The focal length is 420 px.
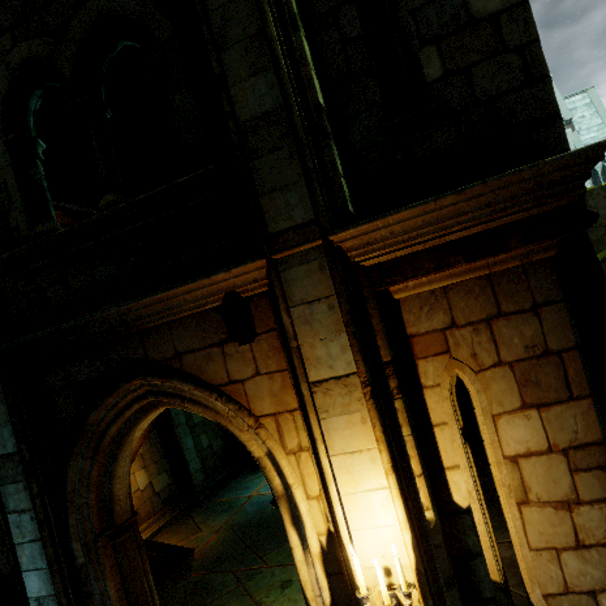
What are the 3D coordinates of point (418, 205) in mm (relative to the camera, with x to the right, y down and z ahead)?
(878, -728, 3139)

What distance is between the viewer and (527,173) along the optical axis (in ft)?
9.57

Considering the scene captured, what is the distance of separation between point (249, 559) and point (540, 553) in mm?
7813

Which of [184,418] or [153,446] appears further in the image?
[184,418]

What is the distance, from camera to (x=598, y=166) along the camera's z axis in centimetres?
3958

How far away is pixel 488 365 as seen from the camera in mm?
3408

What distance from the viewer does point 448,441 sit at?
11.5 ft

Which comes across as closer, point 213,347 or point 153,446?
point 213,347

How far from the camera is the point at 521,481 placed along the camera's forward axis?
3.34 metres

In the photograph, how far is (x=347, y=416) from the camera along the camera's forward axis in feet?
11.1

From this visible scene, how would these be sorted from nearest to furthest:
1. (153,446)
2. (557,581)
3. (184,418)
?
(557,581)
(153,446)
(184,418)

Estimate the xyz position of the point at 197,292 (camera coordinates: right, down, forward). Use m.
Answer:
(-0.96, -0.08, 3.89)

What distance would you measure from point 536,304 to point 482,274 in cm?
48

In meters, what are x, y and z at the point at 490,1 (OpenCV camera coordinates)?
(1.48, -2.36, 3.32)

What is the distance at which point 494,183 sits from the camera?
117 inches

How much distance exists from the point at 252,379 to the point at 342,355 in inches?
37.9

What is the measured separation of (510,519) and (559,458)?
68 cm

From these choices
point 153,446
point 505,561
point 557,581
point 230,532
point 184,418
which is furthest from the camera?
point 184,418

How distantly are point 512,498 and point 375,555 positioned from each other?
1242 millimetres

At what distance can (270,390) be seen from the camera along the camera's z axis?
12.5 ft

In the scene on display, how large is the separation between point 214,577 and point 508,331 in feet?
29.1

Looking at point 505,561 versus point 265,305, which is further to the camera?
point 505,561

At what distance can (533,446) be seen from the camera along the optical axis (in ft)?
10.8
